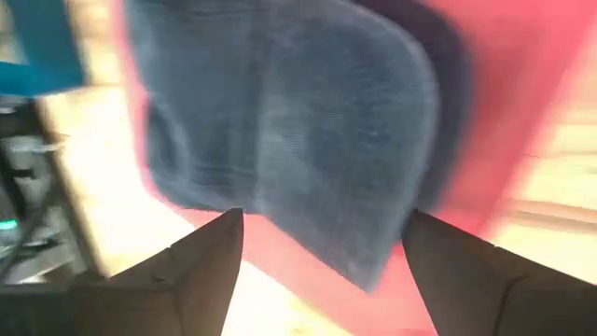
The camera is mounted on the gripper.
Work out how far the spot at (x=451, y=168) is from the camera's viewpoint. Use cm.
17.0
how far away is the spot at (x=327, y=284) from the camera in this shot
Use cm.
26.8
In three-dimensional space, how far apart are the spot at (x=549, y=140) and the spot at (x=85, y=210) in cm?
74.3
